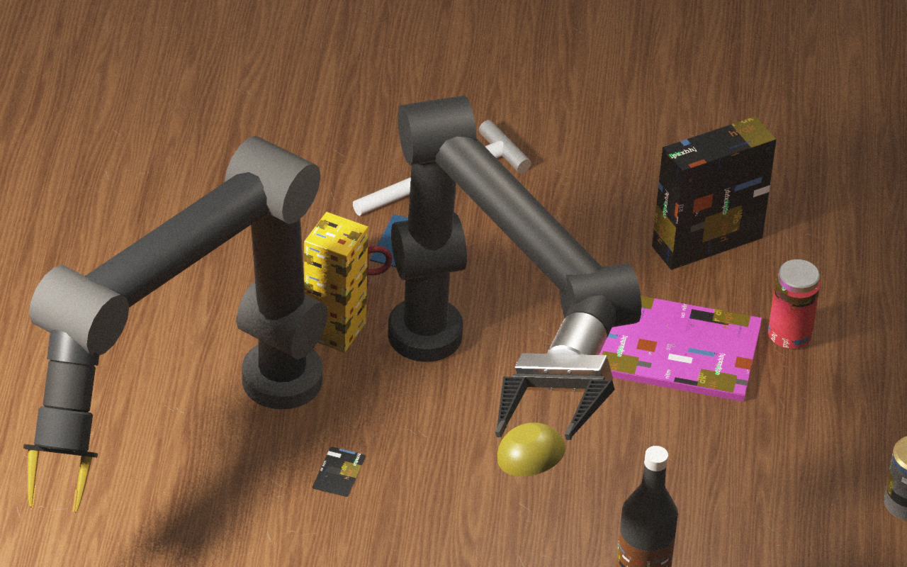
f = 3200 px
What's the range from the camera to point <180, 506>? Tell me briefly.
Approximately 4.55 metres.

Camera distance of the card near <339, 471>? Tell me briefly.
Somewhere near 4.61 metres.

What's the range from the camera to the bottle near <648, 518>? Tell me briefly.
4.29 metres, roughly.

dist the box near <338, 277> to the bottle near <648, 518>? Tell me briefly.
Roughly 0.66 metres.

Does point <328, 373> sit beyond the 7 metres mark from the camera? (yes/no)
No.

